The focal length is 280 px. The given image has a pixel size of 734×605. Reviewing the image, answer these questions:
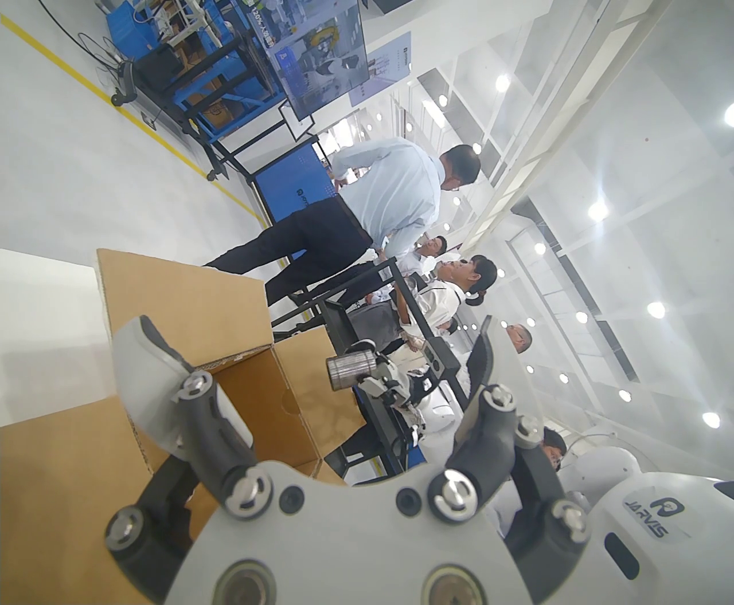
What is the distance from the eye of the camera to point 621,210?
12.884ft

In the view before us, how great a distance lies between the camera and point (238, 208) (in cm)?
284.5

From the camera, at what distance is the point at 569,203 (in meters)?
4.615

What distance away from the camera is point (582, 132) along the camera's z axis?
161.20 inches

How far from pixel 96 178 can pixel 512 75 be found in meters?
5.594

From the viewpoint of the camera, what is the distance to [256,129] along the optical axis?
3.088 m

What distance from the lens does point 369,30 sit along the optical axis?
2641mm

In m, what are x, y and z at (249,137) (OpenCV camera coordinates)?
(-1.186, -1.985, 3.140)

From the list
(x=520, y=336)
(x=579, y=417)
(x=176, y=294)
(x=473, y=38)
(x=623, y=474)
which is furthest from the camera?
(x=579, y=417)

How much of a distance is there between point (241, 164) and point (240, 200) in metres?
0.735

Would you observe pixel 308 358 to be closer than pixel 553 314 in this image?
Yes

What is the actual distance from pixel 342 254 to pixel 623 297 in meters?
5.343

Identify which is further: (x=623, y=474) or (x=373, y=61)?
(x=373, y=61)

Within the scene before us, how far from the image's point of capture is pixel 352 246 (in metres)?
1.487

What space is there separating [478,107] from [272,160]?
370.9cm

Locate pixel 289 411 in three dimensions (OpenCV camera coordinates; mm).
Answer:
(-115, 192, 506)

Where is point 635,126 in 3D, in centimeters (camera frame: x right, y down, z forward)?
(388.5, -246.6, 335.4)

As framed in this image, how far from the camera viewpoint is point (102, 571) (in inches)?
5.36

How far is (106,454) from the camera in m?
0.173

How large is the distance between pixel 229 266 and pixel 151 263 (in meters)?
1.329

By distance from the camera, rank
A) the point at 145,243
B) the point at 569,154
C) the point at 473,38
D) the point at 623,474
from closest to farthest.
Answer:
the point at 623,474, the point at 145,243, the point at 473,38, the point at 569,154

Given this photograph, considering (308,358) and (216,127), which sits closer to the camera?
(308,358)

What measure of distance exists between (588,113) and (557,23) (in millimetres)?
1402
